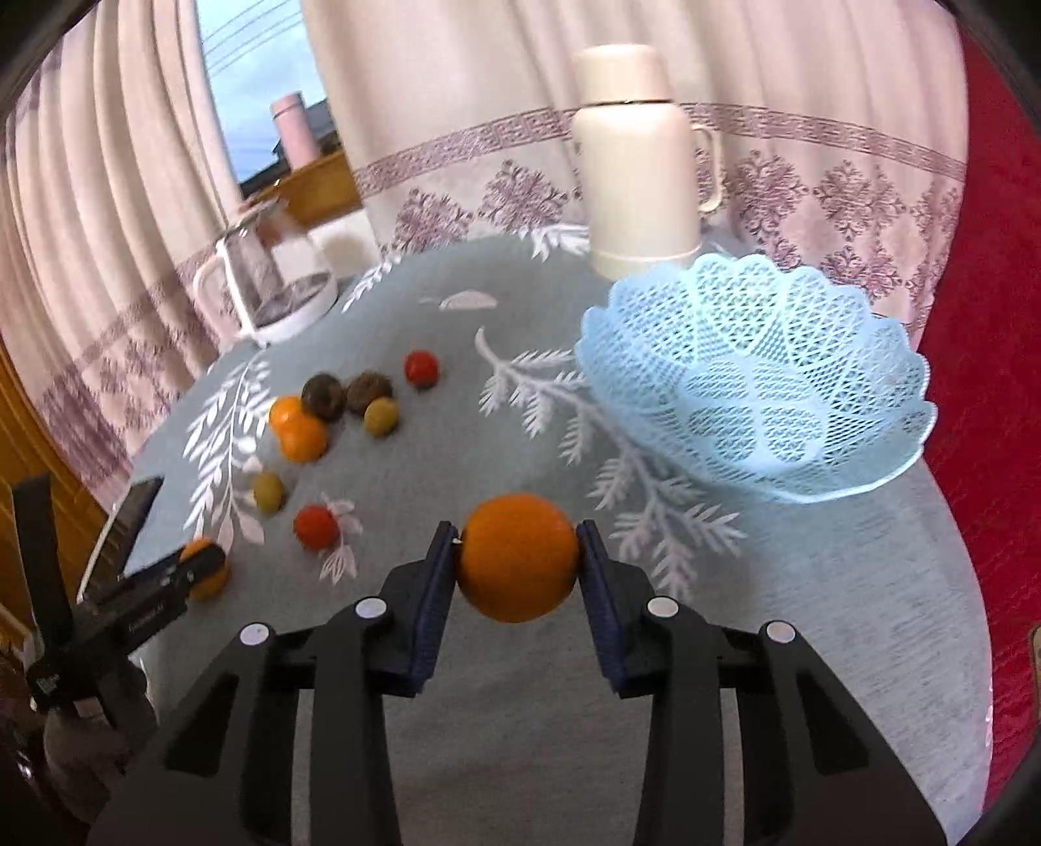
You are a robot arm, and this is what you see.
**The orange at pixel 518,559 and the light blue lattice basket: which of them is farther from the lens?**
the light blue lattice basket

**how wide is the orange at pixel 518,559, more than 5 centimetres? Yes or no?**
no

**Depth of the tangerine at pixel 301,438 from the viewer?**
26.4 centimetres

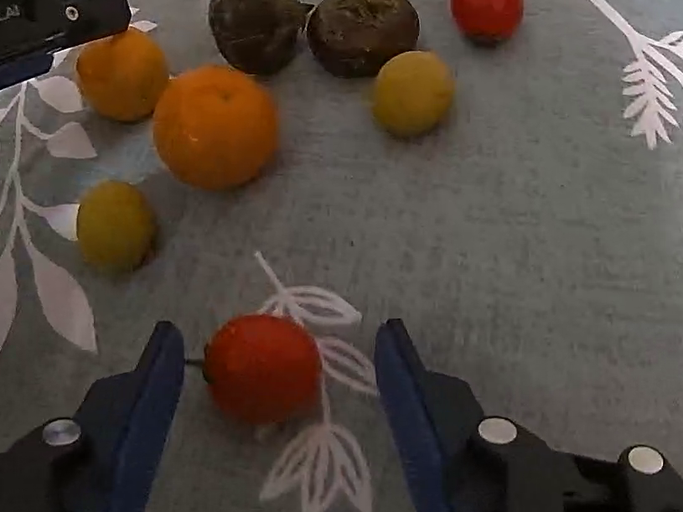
**how wide is the tangerine at pixel 216,122, more than 7 centimetres? Yes or no?**
no

**Depth of the tangerine at pixel 216,122 from the viewer?**
15.0 centimetres

